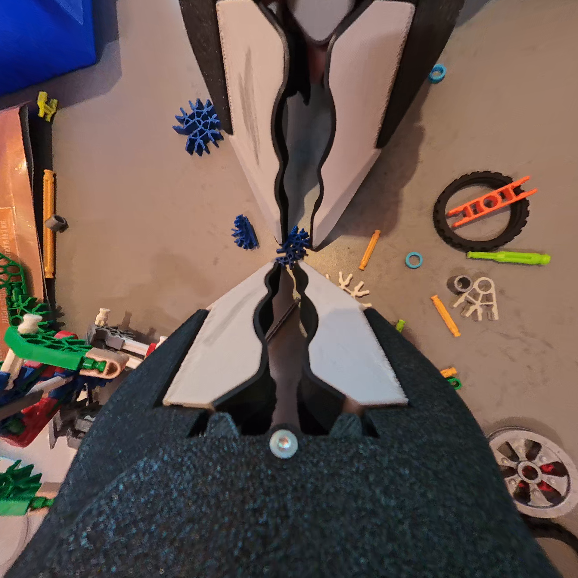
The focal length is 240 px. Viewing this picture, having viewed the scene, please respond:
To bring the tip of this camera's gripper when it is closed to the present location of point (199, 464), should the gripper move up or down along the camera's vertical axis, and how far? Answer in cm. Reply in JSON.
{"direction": "down", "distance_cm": 5.0}

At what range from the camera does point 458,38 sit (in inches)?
5.76

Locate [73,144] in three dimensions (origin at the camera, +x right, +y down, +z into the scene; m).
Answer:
(-0.174, -0.117, 0.196)

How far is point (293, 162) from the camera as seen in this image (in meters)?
0.162

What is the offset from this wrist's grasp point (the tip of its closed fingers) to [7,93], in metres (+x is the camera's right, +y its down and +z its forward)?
(-0.243, -0.153, 0.057)

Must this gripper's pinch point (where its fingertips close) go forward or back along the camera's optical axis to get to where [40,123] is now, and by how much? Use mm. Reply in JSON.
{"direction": "forward", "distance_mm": 51}

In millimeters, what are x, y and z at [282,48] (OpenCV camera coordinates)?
(-2, -89, 89)

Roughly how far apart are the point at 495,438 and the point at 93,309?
0.894 ft

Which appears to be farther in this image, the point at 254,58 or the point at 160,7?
the point at 160,7

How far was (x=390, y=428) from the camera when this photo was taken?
0.058 meters

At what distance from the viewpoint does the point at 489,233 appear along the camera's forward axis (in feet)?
0.455

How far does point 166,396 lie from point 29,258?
0.209 metres

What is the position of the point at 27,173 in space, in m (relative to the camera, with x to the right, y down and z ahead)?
(-0.196, -0.086, 0.182)

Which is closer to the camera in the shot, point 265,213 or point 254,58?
point 254,58

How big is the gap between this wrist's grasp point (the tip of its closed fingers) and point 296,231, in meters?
0.023

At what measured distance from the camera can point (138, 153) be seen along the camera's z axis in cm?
18.4

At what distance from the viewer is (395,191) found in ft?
0.490

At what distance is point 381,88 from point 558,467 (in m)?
0.199

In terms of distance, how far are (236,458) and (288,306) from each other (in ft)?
0.368

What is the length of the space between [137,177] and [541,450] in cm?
30.1

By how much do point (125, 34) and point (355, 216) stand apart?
0.234m

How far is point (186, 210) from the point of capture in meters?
0.175

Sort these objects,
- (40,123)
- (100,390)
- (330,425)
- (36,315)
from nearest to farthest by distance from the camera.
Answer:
(330,425) → (36,315) → (100,390) → (40,123)

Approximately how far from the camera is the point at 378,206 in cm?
15.1

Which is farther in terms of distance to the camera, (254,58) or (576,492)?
(576,492)

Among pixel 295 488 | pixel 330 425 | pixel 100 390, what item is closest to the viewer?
pixel 295 488

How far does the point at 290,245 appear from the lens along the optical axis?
0.522 feet
